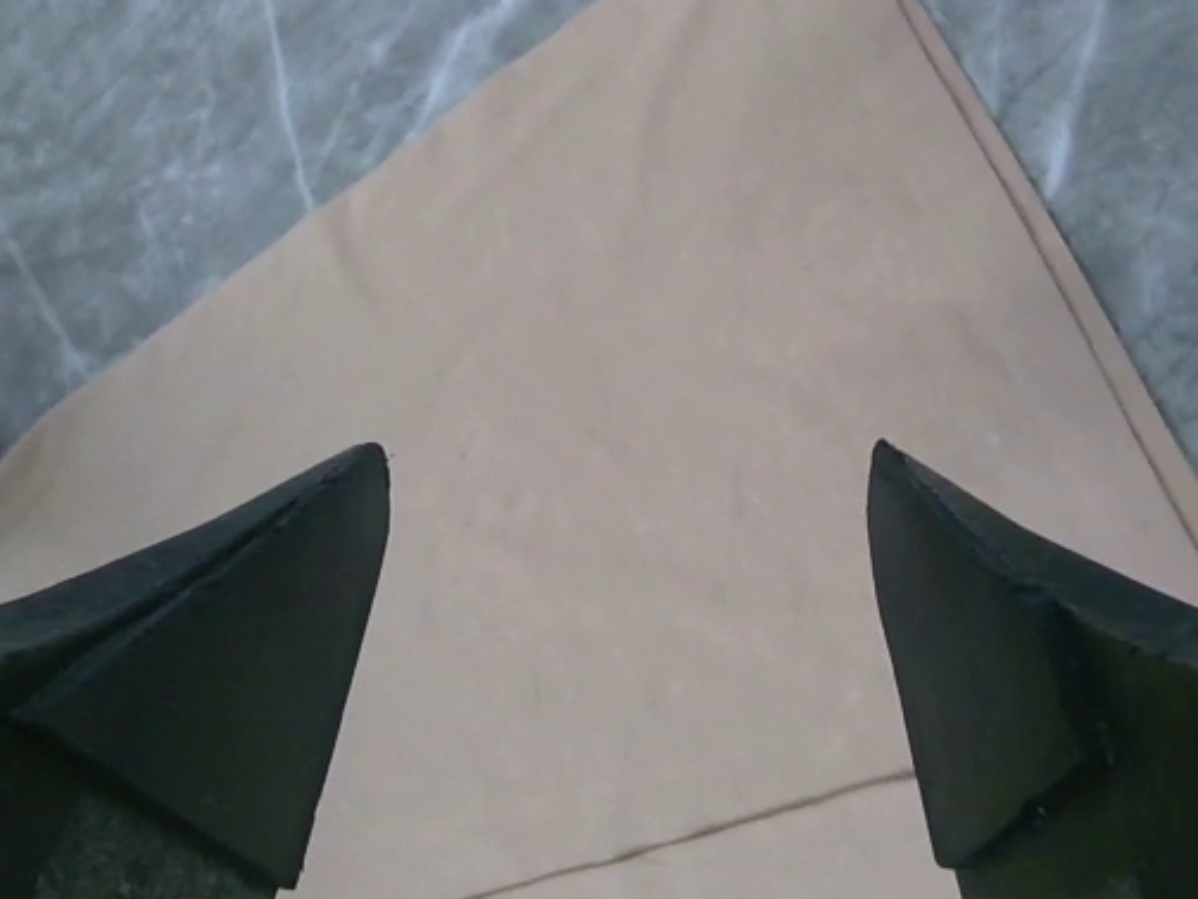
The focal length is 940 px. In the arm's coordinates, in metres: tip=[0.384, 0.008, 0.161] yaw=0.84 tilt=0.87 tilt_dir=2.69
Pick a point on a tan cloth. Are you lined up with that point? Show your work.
Tan cloth: pixel (728, 241)
Spot straight below the gripper: (796, 391)
Error right in the picture ≈ -0.022 m
Error up in the picture ≈ 0.046 m
Picture right, in the arm's axes = (cos(yaw), sin(yaw)) = (cos(0.84), sin(0.84)) = (0.667, 0.745)
Picture up, in the arm's axes = (-sin(yaw), cos(yaw)) = (-0.745, 0.667)
Move = error right × picture right + error up × picture up = -0.022 × (0.667, 0.745) + 0.046 × (-0.745, 0.667) = (-0.049, 0.014) m
New position = tip + move = (0.384, 0.008) + (-0.049, 0.014) = (0.335, 0.022) m
Distance to move = √((-0.049)² + 0.014²) = 0.051 m
Lined up (within 0.02 m)? 0.051 ≥ 0.02, so no
